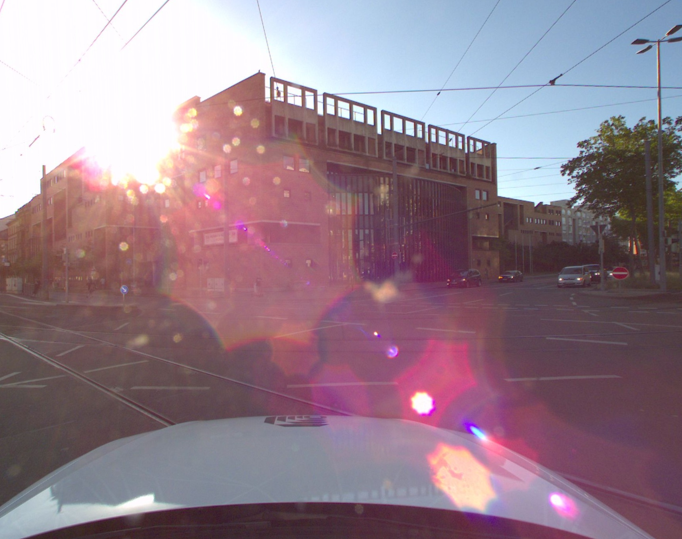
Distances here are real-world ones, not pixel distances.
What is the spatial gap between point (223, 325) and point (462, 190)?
5058cm

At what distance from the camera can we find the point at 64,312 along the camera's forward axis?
15.8m

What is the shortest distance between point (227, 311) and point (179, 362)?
932 centimetres

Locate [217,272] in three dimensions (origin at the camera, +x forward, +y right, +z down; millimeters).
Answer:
(37955, -12926, 288)

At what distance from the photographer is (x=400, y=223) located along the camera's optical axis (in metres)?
34.4

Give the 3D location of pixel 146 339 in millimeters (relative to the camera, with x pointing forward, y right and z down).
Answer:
(8688, -4745, 1682)

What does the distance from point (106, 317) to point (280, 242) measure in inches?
891

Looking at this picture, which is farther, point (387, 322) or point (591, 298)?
point (591, 298)

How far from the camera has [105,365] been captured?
6.14 meters

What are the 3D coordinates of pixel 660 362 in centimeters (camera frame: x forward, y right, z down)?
(665, 488, 142)

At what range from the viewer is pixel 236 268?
36.4 m

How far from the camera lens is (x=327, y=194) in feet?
129

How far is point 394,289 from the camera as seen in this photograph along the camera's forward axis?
33885 millimetres

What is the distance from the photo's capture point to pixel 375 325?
10857 mm

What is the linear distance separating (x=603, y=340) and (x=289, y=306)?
42.1 feet

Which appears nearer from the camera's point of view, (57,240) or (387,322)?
(387,322)

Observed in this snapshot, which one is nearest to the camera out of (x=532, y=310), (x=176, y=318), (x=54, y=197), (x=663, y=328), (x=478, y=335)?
(x=478, y=335)

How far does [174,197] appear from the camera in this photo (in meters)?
42.9

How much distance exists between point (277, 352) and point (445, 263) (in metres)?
41.7

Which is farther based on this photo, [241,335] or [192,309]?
[192,309]

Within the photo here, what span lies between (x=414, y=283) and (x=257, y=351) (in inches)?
1443

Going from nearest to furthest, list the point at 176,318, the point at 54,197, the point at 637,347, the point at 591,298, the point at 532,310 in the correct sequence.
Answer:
the point at 637,347
the point at 176,318
the point at 532,310
the point at 591,298
the point at 54,197

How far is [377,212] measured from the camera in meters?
42.3
